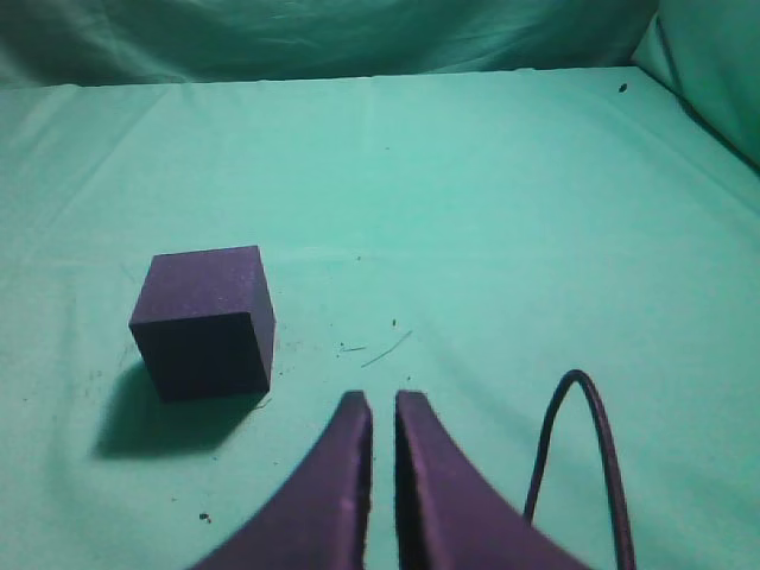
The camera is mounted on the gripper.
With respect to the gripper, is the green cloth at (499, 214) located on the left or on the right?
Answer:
right
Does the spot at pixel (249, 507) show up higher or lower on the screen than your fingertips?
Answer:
Lower.
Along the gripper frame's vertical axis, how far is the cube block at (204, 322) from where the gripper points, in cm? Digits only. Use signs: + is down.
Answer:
5.8
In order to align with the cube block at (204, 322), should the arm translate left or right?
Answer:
left
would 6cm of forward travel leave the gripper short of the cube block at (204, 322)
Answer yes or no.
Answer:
Yes.
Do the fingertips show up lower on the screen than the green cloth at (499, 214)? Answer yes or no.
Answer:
Yes.
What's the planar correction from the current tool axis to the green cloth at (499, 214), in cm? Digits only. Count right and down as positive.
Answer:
(9.2, 6.6)
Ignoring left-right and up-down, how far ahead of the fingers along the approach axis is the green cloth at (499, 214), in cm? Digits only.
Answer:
28.8
